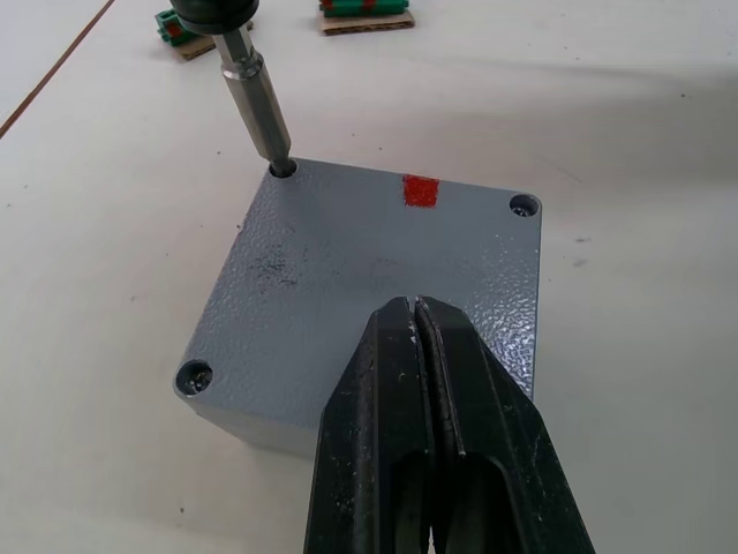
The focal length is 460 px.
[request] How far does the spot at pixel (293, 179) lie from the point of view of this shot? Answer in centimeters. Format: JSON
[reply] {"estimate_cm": 12.3}
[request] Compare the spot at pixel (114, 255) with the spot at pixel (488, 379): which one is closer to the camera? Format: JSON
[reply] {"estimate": "spot at pixel (488, 379)"}
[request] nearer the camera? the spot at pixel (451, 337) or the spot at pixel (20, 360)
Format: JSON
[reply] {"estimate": "spot at pixel (451, 337)"}
